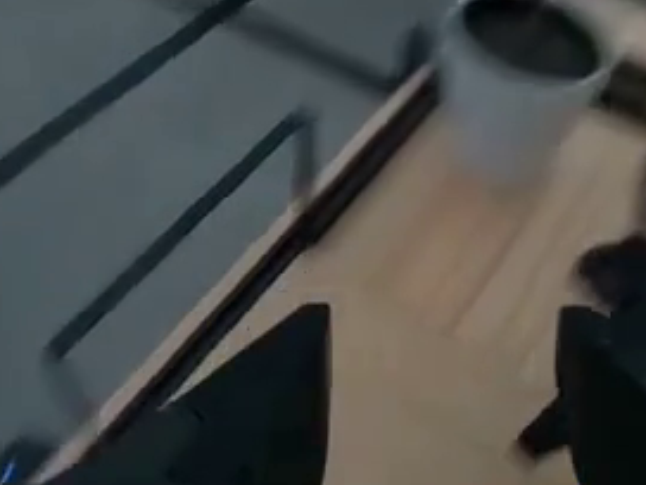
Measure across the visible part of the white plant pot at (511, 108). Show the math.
Physical size ≈ 12.3 cm
Edge pixels: (441, 36), (570, 125)
Size in pixels = √((570 − 441)² + (125 − 36)²) = 157 px
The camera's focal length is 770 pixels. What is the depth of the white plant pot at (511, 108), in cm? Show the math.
Depth = focal length × physical size / size in pixels = 770 × 12.3 / 157 = 60.3 cm
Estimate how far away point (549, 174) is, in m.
0.70
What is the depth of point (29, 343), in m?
1.48
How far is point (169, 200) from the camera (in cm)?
174.6
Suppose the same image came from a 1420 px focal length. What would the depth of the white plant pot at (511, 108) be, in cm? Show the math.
Depth = focal length × physical size / size in pixels = 1420 × 12.3 / 157 = 111.2 cm
